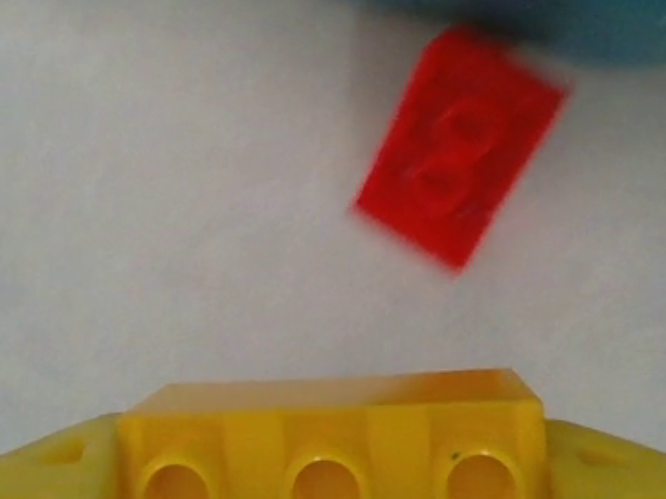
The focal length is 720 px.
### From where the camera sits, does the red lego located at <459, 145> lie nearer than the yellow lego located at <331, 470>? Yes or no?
No

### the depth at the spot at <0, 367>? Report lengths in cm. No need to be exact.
I'd estimate 20 cm.

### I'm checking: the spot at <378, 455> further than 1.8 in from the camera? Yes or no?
Yes

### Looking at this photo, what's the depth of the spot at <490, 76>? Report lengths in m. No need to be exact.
0.16 m or so.

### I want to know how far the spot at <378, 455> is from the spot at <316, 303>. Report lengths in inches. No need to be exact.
~4 in

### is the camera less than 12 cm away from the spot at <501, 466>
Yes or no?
Yes

